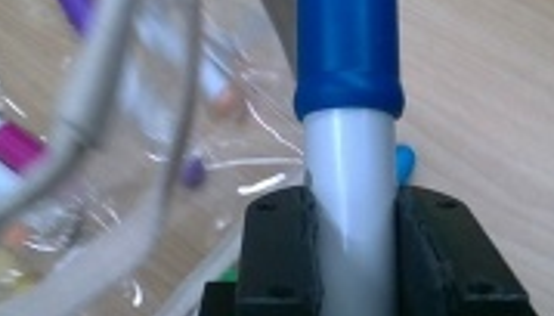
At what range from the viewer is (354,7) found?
116mm

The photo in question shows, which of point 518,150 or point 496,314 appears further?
point 518,150

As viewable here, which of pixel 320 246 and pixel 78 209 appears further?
pixel 78 209

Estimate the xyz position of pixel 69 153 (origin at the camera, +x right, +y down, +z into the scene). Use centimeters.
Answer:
(-3.2, -0.1, 10.5)

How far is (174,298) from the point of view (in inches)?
11.33

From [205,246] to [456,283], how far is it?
231mm

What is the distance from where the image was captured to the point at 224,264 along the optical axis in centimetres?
28.8

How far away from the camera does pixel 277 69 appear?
13.15 inches

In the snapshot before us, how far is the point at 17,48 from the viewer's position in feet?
1.158

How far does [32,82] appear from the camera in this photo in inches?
13.55

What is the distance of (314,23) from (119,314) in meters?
0.209

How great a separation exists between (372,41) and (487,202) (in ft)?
0.663

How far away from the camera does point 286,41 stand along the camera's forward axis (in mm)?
231

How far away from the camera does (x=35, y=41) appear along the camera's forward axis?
1.161 feet

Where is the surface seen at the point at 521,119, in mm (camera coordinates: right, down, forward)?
(115, -18, 312)

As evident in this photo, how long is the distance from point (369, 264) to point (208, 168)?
22.1 cm

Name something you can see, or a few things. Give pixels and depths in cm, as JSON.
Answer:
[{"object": "blue-capped marker", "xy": [348, 103], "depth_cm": 11.2}]
